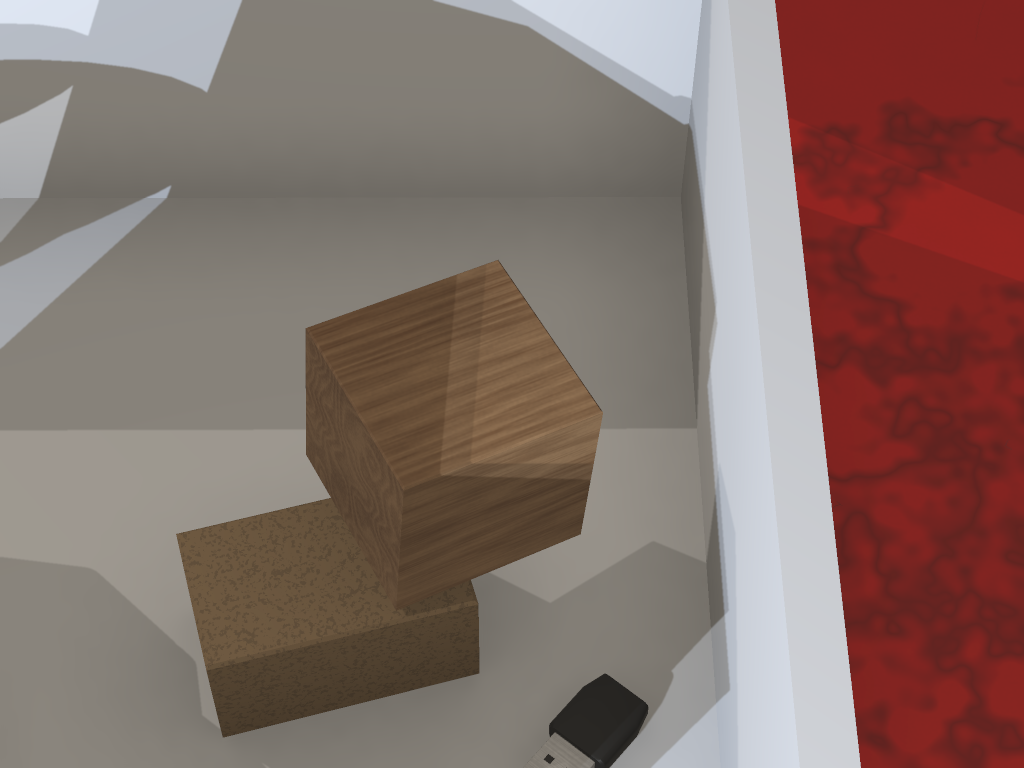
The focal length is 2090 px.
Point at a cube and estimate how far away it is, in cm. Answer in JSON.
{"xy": [449, 431], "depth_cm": 43.9}
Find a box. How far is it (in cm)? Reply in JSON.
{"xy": [312, 620], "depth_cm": 46.7}
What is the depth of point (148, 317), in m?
0.56
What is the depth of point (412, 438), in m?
0.44
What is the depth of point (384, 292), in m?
0.57
